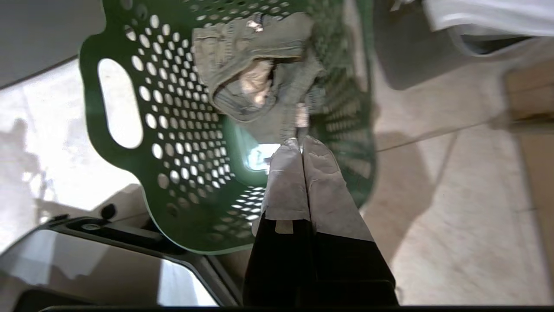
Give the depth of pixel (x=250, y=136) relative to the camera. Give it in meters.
approx. 0.547 meters
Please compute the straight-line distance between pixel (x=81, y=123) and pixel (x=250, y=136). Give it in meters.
approx. 0.384 meters
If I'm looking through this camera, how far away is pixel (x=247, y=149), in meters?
approx. 0.550 meters
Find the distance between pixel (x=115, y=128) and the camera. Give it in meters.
approx. 0.607 meters
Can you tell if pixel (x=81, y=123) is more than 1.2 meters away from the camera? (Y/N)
N
